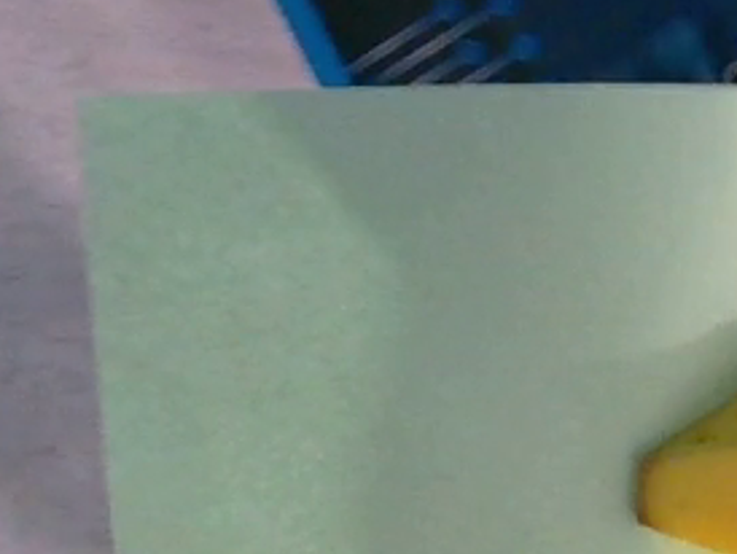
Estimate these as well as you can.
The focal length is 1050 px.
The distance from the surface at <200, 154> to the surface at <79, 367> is 27cm.
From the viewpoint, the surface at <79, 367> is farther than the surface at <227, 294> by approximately 25cm.
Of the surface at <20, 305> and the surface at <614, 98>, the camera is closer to the surface at <614, 98>.
